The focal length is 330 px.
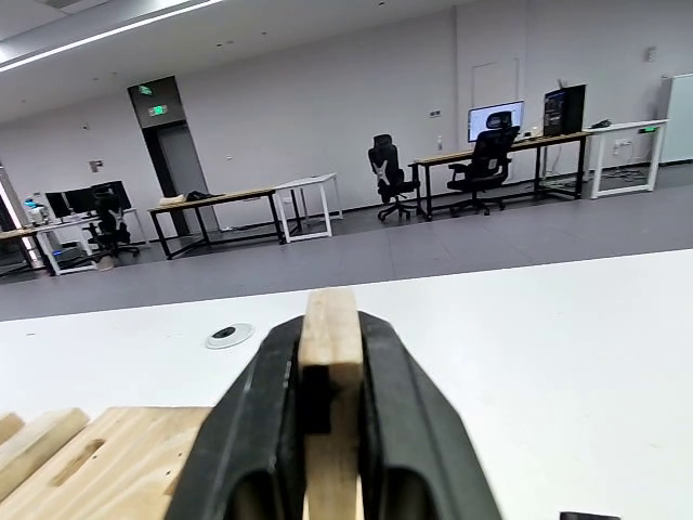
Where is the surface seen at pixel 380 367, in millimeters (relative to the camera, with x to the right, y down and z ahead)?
(8, 16, 66)

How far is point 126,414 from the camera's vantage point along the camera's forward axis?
216 millimetres

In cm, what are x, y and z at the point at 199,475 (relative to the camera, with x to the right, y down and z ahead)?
(-2.2, 2.9, 5.1)

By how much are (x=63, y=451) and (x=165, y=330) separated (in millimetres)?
199

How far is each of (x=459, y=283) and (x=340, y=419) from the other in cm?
32.6

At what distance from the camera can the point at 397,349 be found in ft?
0.234

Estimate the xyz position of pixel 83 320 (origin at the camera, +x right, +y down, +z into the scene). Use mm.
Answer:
(-374, 48, 477)

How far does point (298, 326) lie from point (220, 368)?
0.248 meters

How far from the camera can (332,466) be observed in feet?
0.238

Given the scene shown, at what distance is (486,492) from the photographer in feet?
0.160

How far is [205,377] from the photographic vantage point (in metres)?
0.289

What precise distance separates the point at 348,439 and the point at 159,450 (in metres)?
0.168

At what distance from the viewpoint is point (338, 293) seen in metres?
0.093

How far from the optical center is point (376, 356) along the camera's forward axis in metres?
0.069

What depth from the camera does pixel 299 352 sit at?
70 mm

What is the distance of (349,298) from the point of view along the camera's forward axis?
9.0 centimetres
